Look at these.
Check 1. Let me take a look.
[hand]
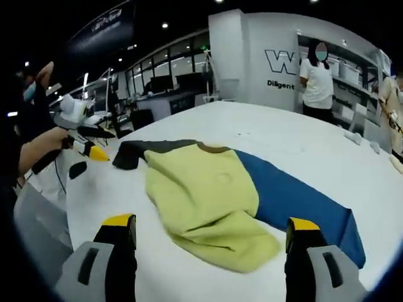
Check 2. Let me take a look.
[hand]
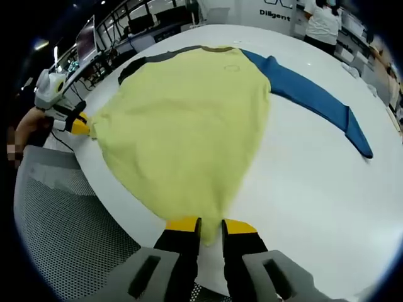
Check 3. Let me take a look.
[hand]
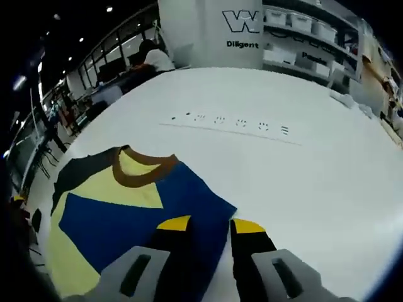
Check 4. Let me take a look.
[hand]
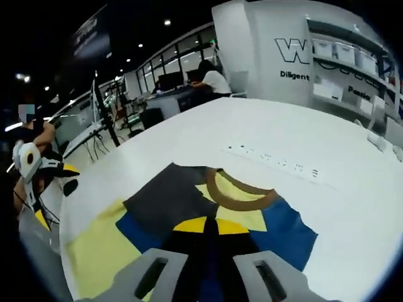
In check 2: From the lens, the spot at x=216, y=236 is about 113 mm away.
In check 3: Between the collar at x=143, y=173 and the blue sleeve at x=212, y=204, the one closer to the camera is the blue sleeve.
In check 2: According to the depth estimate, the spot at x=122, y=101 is 231 mm from the camera.
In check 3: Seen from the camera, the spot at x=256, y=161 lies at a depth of 176 mm.
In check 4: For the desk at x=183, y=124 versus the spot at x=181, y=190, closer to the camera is the spot at x=181, y=190.
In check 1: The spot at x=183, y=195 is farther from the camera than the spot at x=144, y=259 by 101 mm.
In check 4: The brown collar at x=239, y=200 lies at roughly 213 mm from the camera.
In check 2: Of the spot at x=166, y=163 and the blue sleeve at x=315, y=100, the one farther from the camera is the blue sleeve at x=315, y=100.
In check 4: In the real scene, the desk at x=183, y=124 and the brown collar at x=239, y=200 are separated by 463 mm, point to point.
